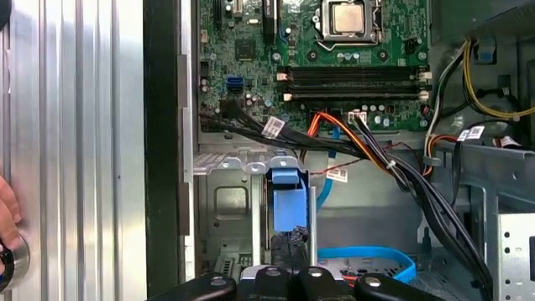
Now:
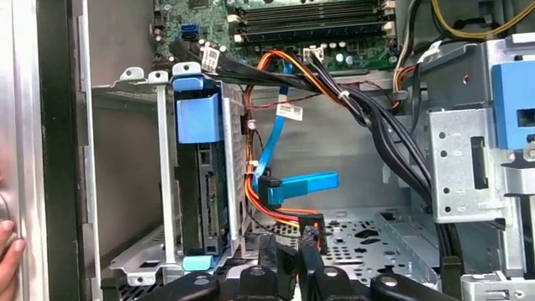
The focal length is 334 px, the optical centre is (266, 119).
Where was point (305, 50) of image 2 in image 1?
[350, 113]
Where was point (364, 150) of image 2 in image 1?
[390, 202]
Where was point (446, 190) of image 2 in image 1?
[507, 281]
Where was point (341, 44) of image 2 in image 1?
[380, 107]
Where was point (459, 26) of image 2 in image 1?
[481, 95]
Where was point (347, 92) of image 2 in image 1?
[394, 162]
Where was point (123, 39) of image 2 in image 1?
hidden
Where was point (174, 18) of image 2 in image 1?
[219, 68]
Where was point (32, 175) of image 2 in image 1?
[56, 214]
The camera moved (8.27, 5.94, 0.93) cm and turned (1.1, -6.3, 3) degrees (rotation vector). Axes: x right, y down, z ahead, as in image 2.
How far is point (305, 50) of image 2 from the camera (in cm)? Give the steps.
In image 1: (350, 113)
Lens distortion: small
Without the rotation = (350, 113) rotated by (-1.1, 6.3, -3) degrees = (390, 114)
Parallax in x = 390 - 305 = 85 px
Pixels from centre = 390 - 266 = 124 px
Depth = (focal length × move right - pixels from centre × move ahead) / parallax = (334 × 8.27 - 124 × 0.93) / 85 = (2762.18 - 115.32) / 85 = 2646.86 / 85 = 31.1 cm
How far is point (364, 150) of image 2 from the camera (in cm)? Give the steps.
In image 1: (390, 202)
Lens distortion: small
Without the rotation = (390, 202) rotated by (-1.1, 6.3, -3) degrees = (439, 205)
Parallax in x = 439 - 364 = 75 px
Pixels from centre = 439 - 266 = 173 px
Depth = (focal length × move right - pixels from centre × move ahead) / parallax = (334 × 8.27 - 173 × 0.93) / 75 = (2762.18 - 160.89) / 75 = 2601.29 / 75 = 34.7 cm
